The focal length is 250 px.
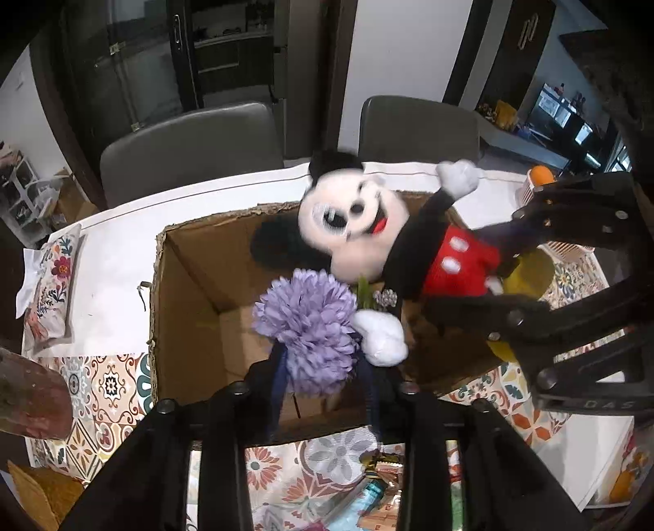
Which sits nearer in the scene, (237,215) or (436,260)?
(436,260)

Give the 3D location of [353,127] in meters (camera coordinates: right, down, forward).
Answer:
(0.157, -0.802, 1.161)

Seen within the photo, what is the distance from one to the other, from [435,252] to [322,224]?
50 millimetres

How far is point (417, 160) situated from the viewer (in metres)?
0.497

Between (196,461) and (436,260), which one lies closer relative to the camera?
(436,260)

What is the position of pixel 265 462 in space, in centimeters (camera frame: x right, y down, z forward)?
(-6.1, 19.0, 20.4)

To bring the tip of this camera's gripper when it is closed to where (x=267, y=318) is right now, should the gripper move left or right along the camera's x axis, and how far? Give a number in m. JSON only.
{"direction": "left", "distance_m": 0.022}

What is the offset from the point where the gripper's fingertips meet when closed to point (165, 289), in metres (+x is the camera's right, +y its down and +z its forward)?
(-0.104, -0.027, 0.011)

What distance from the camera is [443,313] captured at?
0.099 meters

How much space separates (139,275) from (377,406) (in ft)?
1.193

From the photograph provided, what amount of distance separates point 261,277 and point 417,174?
384mm

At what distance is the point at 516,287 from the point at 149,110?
1506 millimetres

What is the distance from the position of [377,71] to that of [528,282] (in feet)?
4.162

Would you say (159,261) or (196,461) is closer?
(159,261)

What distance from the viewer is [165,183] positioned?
379mm

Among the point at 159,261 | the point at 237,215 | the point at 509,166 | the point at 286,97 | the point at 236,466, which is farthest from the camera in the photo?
the point at 509,166

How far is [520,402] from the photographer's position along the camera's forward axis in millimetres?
241

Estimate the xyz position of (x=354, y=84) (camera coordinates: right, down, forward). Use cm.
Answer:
(14.7, -92.2, 93.3)

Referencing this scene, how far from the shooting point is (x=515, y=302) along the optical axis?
0.071 m

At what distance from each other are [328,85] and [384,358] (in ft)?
4.296

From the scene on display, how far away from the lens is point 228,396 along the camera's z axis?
69 millimetres

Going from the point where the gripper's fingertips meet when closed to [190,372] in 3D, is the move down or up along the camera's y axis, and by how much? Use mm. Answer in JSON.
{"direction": "down", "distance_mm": 32}

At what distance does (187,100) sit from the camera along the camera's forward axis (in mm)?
857

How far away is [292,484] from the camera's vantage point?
0.194 m

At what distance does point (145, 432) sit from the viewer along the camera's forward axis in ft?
0.152

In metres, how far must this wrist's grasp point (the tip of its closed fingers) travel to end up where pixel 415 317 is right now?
0.152

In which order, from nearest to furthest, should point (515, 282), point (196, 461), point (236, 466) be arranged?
point (236, 466) < point (515, 282) < point (196, 461)
